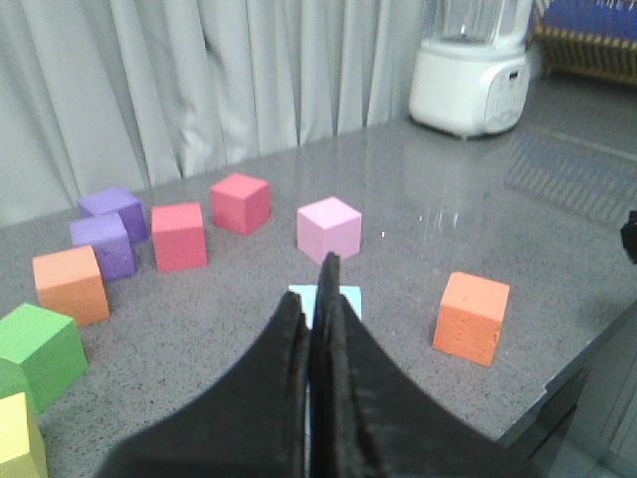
To reach the yellow cube seen at 27,448, does the big orange cube seen at 474,301 need to go left or right, judging by the image? Answer: Left.
i need to know: does the purple cube seen at 103,231 go farther from the camera or closer to the camera when it's moved to the yellow cube seen at 27,448? Answer: Closer.
Centring the purple cube seen at 103,231 horizontally in the frame: does it need to travel right or left? Answer: Right.
To reach the big orange cube seen at 474,301, which is stationary, would the yellow cube seen at 27,448 move closer to the camera or farther from the camera? Answer: Farther.
is the yellow cube seen at 27,448 down or up from the big orange cube seen at 474,301 in the frame Answer: Down.
